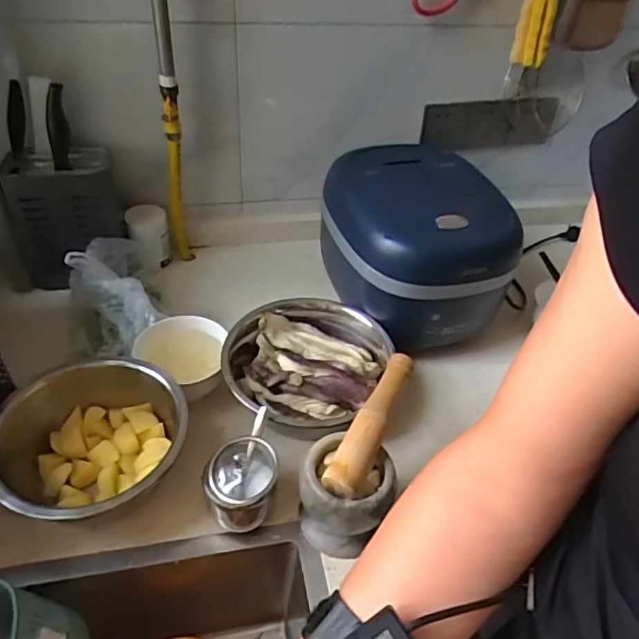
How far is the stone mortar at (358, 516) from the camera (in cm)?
60.4
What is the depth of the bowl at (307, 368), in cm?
75.2
